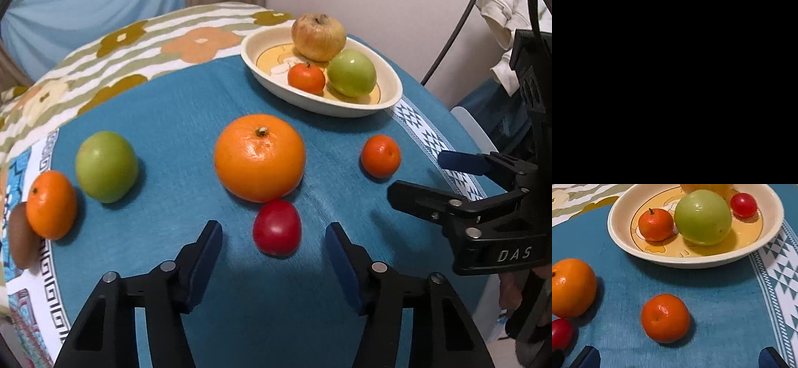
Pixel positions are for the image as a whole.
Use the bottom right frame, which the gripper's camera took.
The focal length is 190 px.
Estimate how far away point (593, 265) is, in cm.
20.8
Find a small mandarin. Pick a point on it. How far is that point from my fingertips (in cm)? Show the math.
Where the fingertips would meet: at (680, 346), depth ≈ 12.9 cm
Small mandarin: at (664, 318), depth ≈ 13.0 cm
Ahead = object depth − fingertip depth = 13.0 − 12.9 = 0.1 cm
Right of the fingertips ≈ -1.1 cm
Down from the fingertips ≈ -2.0 cm
Straight-line distance = √(ahead² + right² + down²) = √(0.1² + (-1.1)² + (-2.0)²) = 2.3 cm
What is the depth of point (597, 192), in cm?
70.6
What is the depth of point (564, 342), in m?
0.145
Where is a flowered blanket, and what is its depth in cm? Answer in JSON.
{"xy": [560, 189], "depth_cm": 82.4}
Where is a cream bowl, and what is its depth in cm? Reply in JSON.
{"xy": [616, 233], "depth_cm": 17.9}
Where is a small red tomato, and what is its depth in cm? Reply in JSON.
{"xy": [557, 333], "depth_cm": 14.2}
